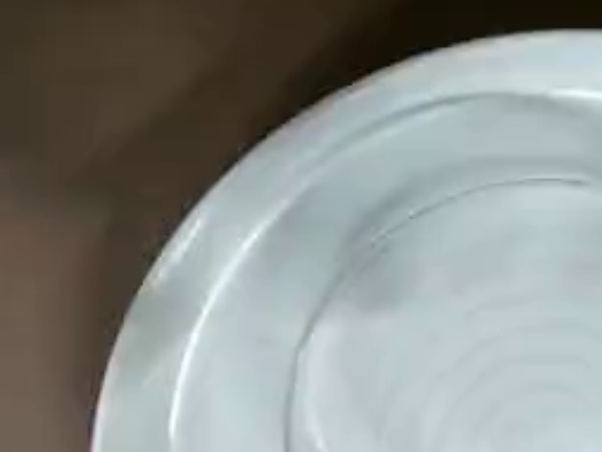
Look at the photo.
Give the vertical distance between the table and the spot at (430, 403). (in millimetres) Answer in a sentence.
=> The spot at (430, 403) is 0mm above the table.
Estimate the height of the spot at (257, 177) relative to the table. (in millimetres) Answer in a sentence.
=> The spot at (257, 177) is 17mm above the table.
